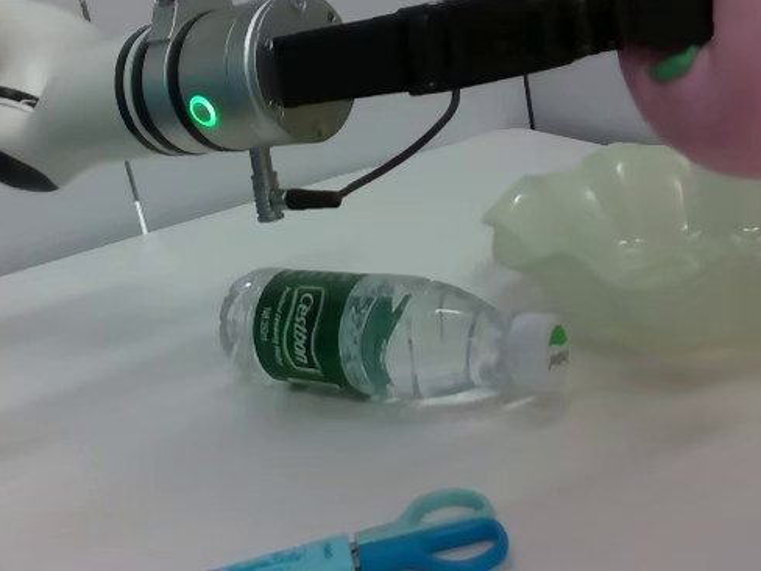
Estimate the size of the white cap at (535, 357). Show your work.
True size ≈ 3.5 cm
Edge pixels: (535, 314), (535, 393)
Size in pixels = 393 - 314 = 79 px
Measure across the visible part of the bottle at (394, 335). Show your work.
True size ≈ 5.8 cm
Edge pixels: (391, 399), (397, 277)
Size in pixels = √((397 - 391)² + (399 - 277)²) = 122 px
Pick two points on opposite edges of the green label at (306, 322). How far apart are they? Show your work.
True size ≈ 5.5 cm
Edge pixels: (302, 380), (311, 271)
Size in pixels = √((311 - 302)² + (380 - 271)²) = 109 px
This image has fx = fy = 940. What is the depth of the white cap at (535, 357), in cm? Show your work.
Distance = focal length · true size / size in pixels = 940 · 3.5 / 79 = 41.6 cm
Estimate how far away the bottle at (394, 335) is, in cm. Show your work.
Distance = focal length · true size / size in pixels = 940 · 5.8 / 122 = 44.7 cm
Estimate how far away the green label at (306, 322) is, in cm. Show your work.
Distance = focal length · true size / size in pixels = 940 · 5.5 / 109 = 47.4 cm
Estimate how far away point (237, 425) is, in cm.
48.2
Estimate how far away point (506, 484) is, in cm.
38.6
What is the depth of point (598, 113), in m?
0.852
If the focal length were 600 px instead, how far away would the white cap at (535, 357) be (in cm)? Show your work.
Distance = focal length · true size / size in pixels = 600 · 3.5 / 79 = 26.6 cm
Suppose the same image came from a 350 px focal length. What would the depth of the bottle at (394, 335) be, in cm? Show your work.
Distance = focal length · true size / size in pixels = 350 · 5.8 / 122 = 16.6 cm
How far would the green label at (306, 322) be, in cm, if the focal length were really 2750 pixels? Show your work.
Distance = focal length · true size / size in pixels = 2750 · 5.5 / 109 = 138.8 cm
